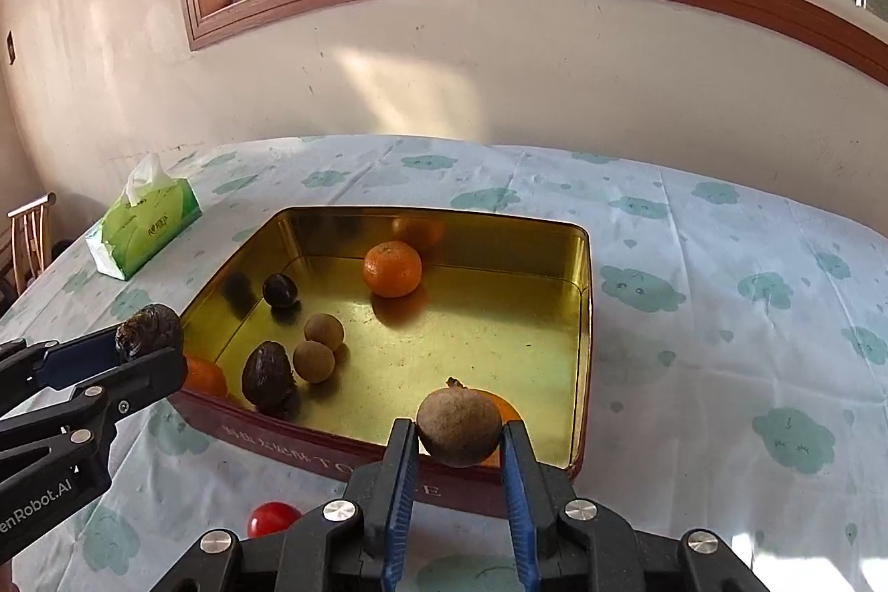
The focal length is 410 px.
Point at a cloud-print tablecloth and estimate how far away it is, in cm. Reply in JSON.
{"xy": [761, 342], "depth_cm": 23.4}
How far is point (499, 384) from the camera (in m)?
0.23
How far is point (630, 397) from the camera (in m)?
0.22
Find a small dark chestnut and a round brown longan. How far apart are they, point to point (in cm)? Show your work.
Small dark chestnut: pixel (281, 291), depth ≈ 27.7 cm
Round brown longan: pixel (458, 427), depth ≈ 11.2 cm
Difference across the image ≈ 13.7 cm
Depth difference = 27.7 - 11.2 = 16.5 cm
Straight-line distance = √(difference across the image² + depth difference²) = √(13.7² + 16.5²) = 21.4 cm
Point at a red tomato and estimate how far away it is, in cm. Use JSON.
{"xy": [273, 519], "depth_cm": 15.2}
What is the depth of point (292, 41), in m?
0.58
